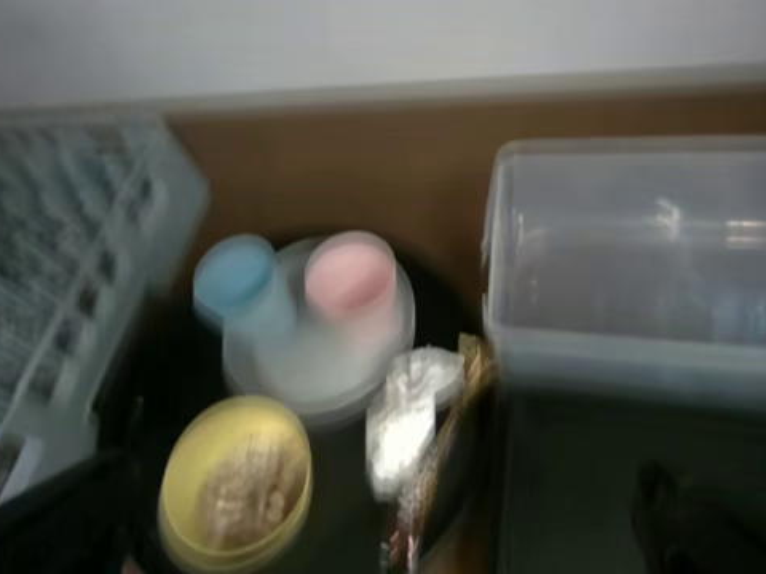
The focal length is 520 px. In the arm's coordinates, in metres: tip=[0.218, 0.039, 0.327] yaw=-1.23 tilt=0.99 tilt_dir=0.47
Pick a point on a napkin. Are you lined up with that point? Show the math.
Napkin: at (402, 397)
Going straight down, the gripper lands at: (466, 571)
Gap right in the image ≈ -0.039 m
Gap up in the image ≈ 0.119 m
Image right, in the arm's axes = (cos(yaw), sin(yaw)) = (cos(-1.23), sin(-1.23)) = (0.334, -0.942)
Image up, in the arm's axes = (-sin(yaw), cos(yaw)) = (0.942, 0.334)
Move = gap right × image right + gap up × image up = -0.039 × (0.334, -0.942) + 0.119 × (0.942, 0.334) = (0.099, 0.076) m
Goal = tip + move = (0.218, 0.039) + (0.099, 0.076) = (0.317, 0.115) m
Length of the move = √(0.099² + 0.076²) = 0.125 m
Lined up (within 0.02 m)? 0.125 ≥ 0.02, so no
